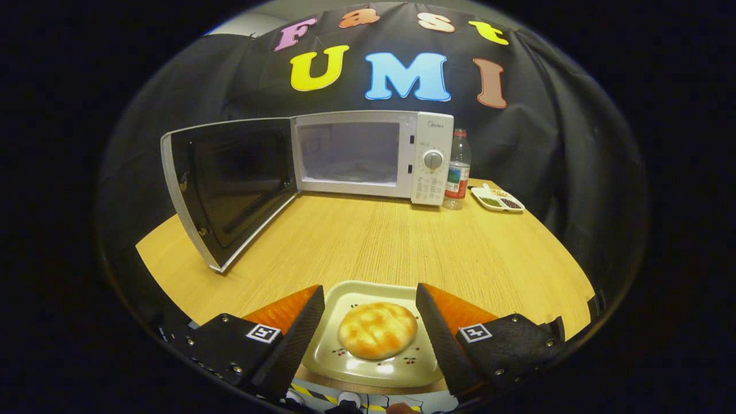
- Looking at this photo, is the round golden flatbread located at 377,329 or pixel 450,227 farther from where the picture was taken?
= pixel 450,227
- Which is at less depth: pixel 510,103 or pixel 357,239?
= pixel 357,239
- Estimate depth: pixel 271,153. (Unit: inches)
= 14.4
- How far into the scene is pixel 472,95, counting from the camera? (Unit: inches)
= 21.3
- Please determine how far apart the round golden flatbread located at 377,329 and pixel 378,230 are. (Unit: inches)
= 9.6
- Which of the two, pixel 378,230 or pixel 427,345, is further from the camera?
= pixel 378,230
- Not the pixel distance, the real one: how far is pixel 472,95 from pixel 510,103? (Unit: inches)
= 7.2
